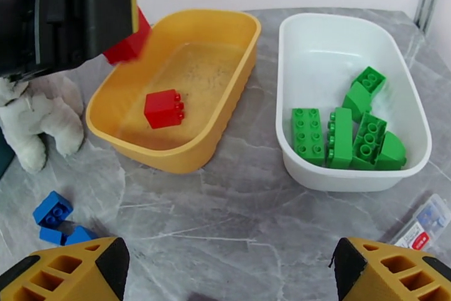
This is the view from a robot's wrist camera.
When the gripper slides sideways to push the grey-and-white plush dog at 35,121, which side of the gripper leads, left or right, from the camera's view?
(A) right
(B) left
(B)
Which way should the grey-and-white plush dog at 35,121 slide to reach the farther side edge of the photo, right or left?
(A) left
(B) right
(B)
